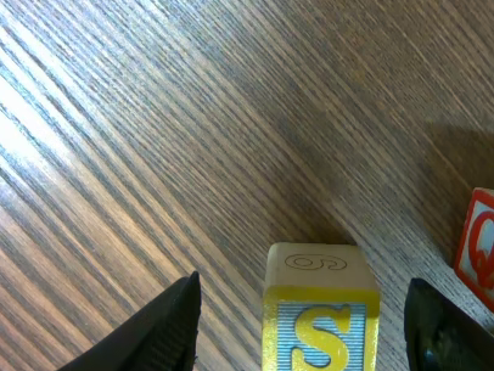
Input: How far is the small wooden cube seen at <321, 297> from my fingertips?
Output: 0.3 inches.
